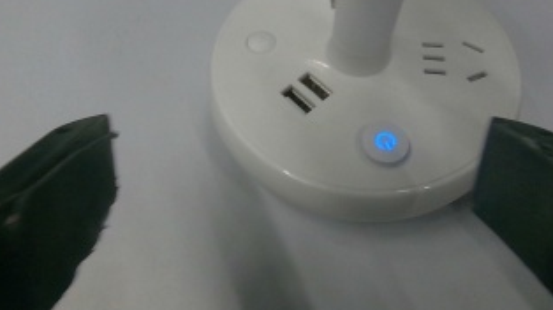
how wide would u say the round button located at (386, 145) is 15 millimeters
Could you estimate how far the round button located at (386, 145) is from the camera? 125 millimeters
